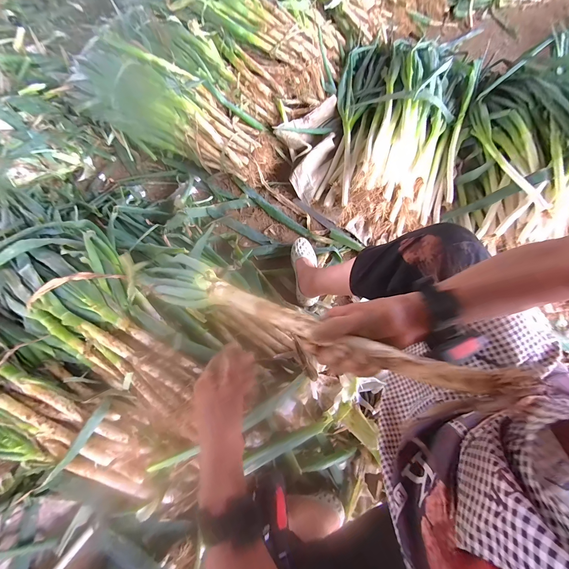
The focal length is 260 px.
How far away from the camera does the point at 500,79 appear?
98.8cm

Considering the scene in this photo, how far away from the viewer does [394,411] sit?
0.495 metres

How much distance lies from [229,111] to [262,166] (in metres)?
0.310

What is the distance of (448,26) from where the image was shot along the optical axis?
5.119 feet

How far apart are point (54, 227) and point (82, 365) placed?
47.9 centimetres

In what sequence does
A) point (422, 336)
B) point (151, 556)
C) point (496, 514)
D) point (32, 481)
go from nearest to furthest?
point (496, 514)
point (422, 336)
point (151, 556)
point (32, 481)

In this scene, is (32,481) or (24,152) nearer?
(32,481)

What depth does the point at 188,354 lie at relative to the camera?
68.8 centimetres

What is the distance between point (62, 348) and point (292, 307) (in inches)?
26.58

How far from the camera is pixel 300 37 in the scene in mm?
1055

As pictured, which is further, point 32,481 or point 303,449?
point 32,481

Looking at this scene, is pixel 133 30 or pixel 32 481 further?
pixel 133 30

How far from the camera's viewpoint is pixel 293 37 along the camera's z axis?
105.3 centimetres

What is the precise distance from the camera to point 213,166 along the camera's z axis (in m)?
1.067

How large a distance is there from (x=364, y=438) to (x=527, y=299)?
50.4 cm

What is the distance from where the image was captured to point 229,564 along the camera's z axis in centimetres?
23.0

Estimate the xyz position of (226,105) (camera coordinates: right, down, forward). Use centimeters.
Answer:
(-23.8, -73.9, 105.6)

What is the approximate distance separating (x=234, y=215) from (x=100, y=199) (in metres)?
0.554

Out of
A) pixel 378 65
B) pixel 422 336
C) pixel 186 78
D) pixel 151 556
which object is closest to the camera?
pixel 422 336

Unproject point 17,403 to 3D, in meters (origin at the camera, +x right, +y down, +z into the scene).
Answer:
(-0.693, 0.310, 0.665)

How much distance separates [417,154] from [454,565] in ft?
3.658

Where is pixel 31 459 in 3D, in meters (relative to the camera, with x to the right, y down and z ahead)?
(-0.656, 0.454, 0.666)

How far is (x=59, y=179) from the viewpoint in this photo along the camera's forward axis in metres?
1.136
